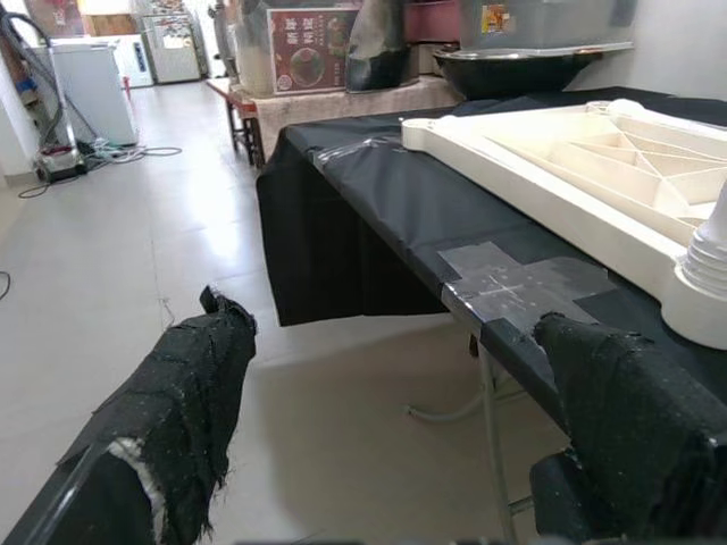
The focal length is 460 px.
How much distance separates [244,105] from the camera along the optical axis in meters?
1.191

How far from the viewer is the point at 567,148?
1.949ft

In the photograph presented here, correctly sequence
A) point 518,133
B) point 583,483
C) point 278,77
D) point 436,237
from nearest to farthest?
1. point 583,483
2. point 436,237
3. point 518,133
4. point 278,77

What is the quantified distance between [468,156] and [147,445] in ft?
1.893

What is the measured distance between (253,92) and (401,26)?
453 millimetres

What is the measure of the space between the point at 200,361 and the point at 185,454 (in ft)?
0.048

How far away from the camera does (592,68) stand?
3.818 ft

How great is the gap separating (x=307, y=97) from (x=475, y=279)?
3.209 ft

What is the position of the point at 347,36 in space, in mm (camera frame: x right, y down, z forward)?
(-58, -617, 1200)

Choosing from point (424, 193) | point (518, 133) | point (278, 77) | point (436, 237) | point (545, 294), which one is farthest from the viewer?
point (278, 77)

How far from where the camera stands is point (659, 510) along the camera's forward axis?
66 millimetres

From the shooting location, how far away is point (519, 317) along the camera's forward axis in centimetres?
33.5

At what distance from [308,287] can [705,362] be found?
884mm

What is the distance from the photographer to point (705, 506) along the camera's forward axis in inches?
2.64

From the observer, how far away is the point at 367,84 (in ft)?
4.073

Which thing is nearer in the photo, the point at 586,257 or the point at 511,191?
the point at 586,257

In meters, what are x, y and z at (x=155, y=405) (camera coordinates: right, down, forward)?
(-0.031, 0.019, 0.065)

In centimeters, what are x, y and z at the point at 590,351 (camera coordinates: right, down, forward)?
(4.1, 1.5, 8.5)

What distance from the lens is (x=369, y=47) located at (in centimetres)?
122.1

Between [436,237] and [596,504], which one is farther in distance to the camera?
[436,237]

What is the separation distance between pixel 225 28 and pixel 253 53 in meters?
0.319

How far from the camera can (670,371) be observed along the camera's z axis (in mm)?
71

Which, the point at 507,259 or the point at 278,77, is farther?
the point at 278,77
